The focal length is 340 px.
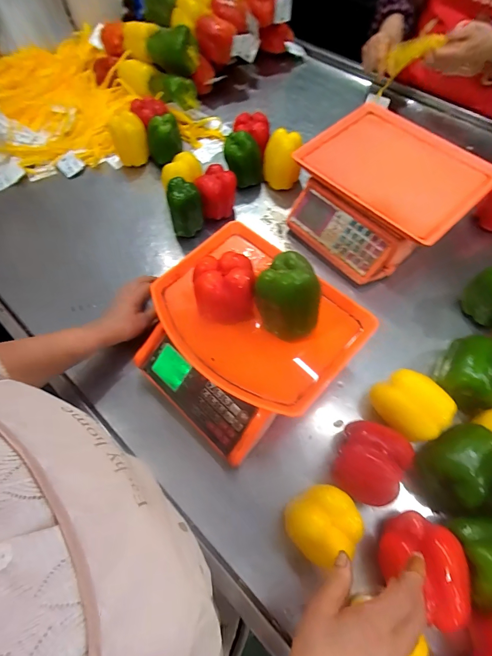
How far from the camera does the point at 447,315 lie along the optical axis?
617 mm

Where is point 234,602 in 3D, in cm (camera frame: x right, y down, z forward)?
(-1.4, 33.5, 41.7)

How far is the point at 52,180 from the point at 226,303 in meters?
0.637

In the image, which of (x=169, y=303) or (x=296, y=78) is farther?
(x=296, y=78)

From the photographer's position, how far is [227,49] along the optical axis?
2.875 feet

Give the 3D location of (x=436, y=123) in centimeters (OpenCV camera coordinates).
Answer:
(49.5, -53.0, 88.7)

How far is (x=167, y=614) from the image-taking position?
225mm

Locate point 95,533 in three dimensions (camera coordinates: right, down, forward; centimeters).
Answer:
(-9.6, 13.1, 21.7)

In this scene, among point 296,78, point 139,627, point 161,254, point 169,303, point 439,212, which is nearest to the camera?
point 139,627

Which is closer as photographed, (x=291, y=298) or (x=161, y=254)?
(x=291, y=298)

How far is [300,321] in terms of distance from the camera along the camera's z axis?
0.440m

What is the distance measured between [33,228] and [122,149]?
28.3 cm

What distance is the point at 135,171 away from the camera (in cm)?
81.2

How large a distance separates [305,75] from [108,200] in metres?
0.636

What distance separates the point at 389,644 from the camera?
28.0cm

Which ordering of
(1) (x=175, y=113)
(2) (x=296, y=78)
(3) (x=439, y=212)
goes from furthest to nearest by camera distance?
(2) (x=296, y=78), (1) (x=175, y=113), (3) (x=439, y=212)

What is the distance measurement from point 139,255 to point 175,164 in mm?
196

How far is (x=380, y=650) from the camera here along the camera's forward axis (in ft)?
0.904

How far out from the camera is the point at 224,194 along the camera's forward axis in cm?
66.4

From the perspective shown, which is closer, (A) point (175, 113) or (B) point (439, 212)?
(B) point (439, 212)

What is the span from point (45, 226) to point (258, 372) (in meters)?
0.604

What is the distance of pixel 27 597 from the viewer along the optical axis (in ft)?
0.568

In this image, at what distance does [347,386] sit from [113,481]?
409 millimetres
